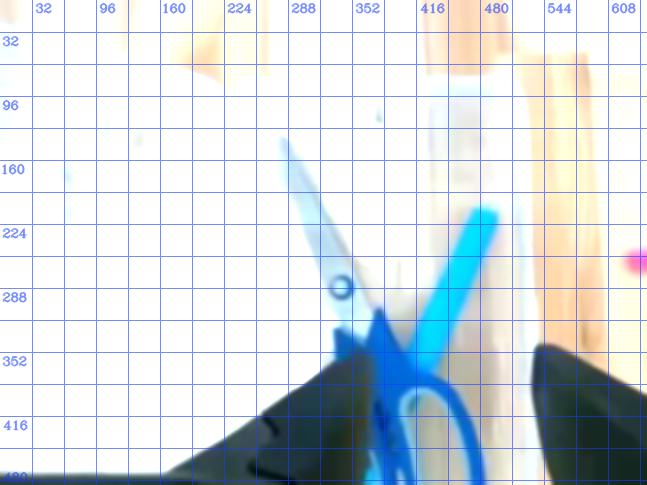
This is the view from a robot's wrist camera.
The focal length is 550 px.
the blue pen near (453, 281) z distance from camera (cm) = 24.5
